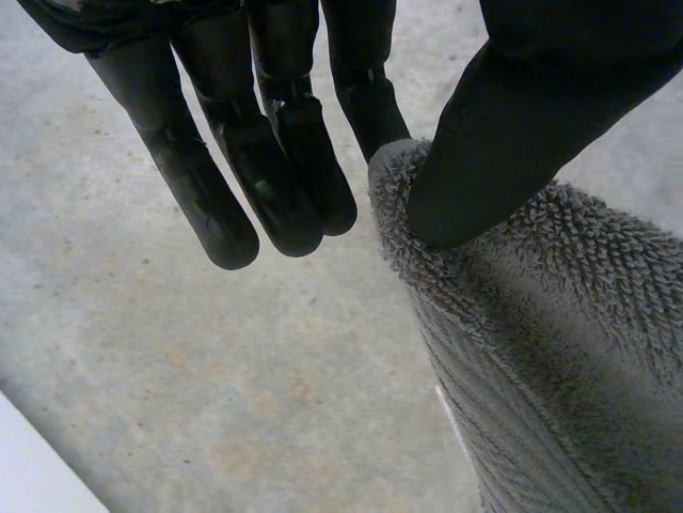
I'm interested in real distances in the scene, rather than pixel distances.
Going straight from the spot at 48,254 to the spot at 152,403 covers 31.5 cm.
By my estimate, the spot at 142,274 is 69.9 cm from the camera.
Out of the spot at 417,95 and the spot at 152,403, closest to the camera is the spot at 152,403.
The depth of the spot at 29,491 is 59.5 cm.
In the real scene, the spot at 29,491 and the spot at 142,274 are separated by 34.3 cm, point to point.
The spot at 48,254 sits 71.0 cm from the camera.
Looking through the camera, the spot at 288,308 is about 68.2 cm away.
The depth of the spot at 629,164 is 72.2 cm.
